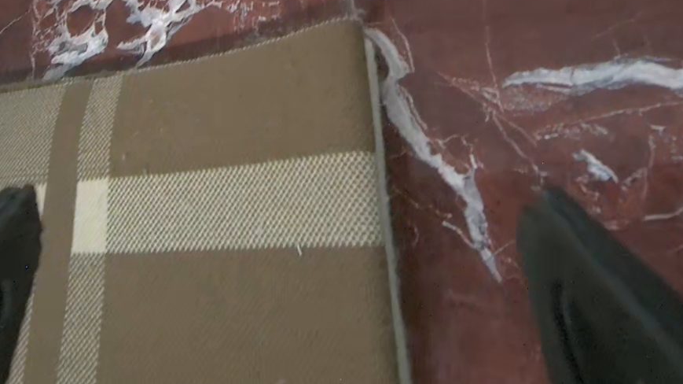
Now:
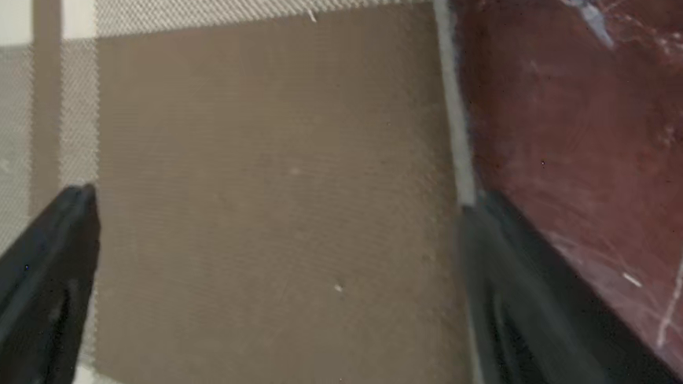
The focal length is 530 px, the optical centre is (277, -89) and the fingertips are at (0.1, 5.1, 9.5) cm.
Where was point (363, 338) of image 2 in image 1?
out of view
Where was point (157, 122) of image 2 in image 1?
[160, 337]
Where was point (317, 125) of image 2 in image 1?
[300, 342]
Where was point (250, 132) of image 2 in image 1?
[244, 348]
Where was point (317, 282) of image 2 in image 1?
out of view
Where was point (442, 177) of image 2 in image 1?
out of view
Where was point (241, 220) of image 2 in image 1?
out of view
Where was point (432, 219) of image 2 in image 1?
out of view
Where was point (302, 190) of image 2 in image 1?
out of view
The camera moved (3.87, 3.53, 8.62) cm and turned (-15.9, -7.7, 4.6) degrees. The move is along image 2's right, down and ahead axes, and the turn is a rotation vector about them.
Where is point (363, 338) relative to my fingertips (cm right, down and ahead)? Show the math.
Match in image 1: out of view, so can't triangulate
Estimated depth ≈ 14.4 cm
Right of the camera ≈ 2.4 cm
Down from the camera ≈ 10.8 cm
From the fingertips = (right, down, depth) - fingertips = (2.4, 10.8, 14.4) - (0.1, 5.1, 9.5) = (2.3, 5.7, 4.9) cm
Between the fingers? no
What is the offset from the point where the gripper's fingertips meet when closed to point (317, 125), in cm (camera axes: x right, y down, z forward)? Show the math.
Match in image 1: (300, 342)
Lens distortion: small
Corrected for the turn = (300, 342) rotated by (15.9, 7.7, -4.6) degrees = (388, 138)
Parallax in x = 388 - 317 = 71 px
Pixels from centre = 388 - 277 = 111 px
Depth = (focal length · move right - pixels from centre · move ahead) / parallax = (530 · 3.87 - 111 · 8.62) / 71 = (2051.1 - 956.82) / 71 = 1094.28 / 71 = 15.4 cm
Right of the camera ≈ 1.2 cm
Down from the camera ≈ 5.8 cm
From the fingertips = (right, down, depth) - fingertips = (1.2, 5.8, 15.4) - (0.1, 5.1, 9.5) = (1.1, 0.7, 5.9) cm
Between the fingers? no
